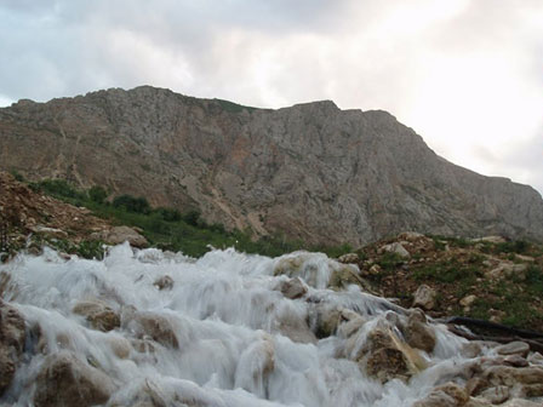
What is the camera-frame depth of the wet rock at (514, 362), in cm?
585.5
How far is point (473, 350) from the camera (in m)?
7.13
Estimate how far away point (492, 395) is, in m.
5.02
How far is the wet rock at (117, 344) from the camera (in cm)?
492.6
